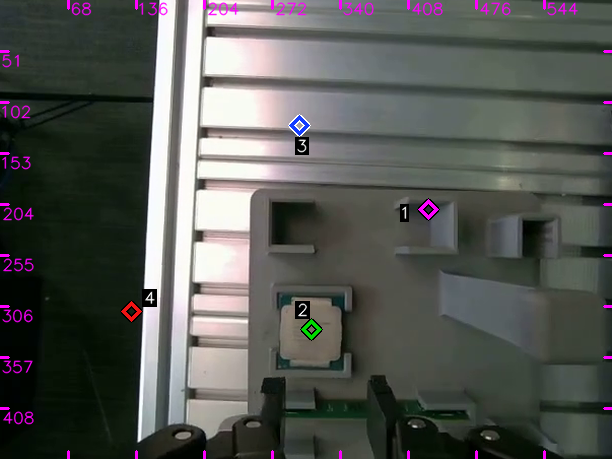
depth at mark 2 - 0.281 meters
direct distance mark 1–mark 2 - 0.121 meters
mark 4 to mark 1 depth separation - 0.835 meters
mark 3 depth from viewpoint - 0.310 meters
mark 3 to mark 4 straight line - 1.004 meters
